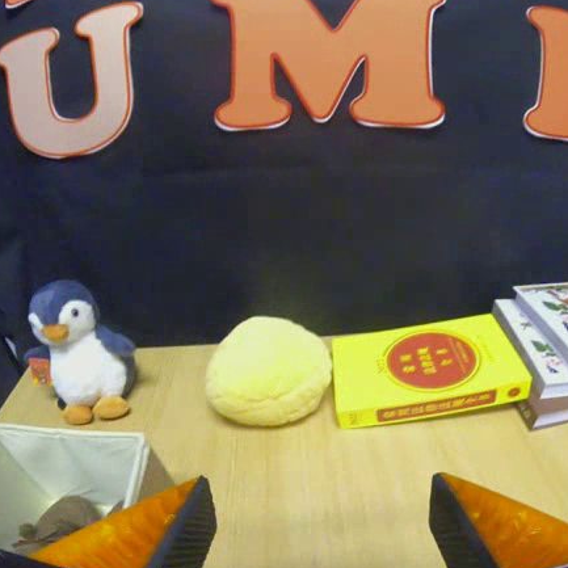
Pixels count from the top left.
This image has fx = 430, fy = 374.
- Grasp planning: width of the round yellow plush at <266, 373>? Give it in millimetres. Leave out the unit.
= 153
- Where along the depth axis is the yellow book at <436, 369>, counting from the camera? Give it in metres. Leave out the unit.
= 0.572
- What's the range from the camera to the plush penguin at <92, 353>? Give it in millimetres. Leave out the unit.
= 540
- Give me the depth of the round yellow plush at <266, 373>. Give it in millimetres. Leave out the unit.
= 506
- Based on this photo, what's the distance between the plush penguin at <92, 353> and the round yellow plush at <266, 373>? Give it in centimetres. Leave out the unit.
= 25.9
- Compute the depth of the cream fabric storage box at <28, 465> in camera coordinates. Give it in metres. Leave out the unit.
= 0.350
